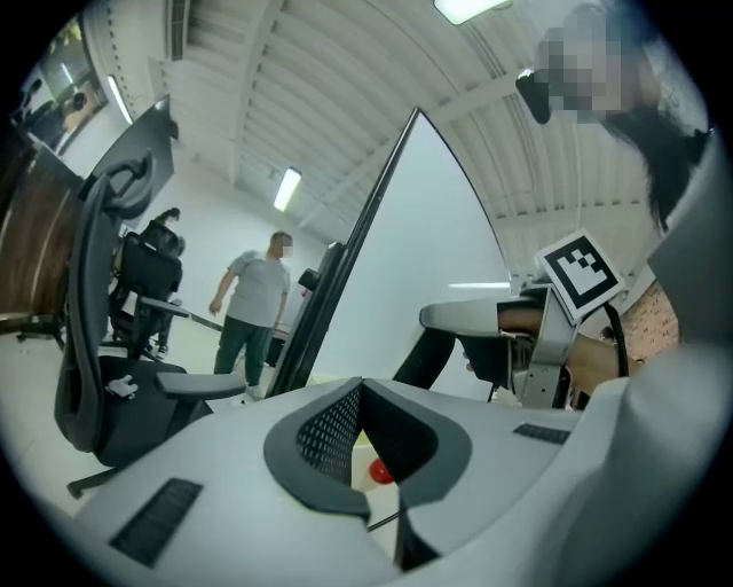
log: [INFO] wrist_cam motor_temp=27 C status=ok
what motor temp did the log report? 27 C
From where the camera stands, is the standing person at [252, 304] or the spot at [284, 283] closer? The standing person at [252, 304]
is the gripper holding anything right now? It doesn't appear to be holding anything.
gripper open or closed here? It looks closed at the far tips, with a gap still visible between the fingers nearer the camera.
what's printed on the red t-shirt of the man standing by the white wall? His t-shirt isn't red, it's light grey, and no print is clearly visible on it.
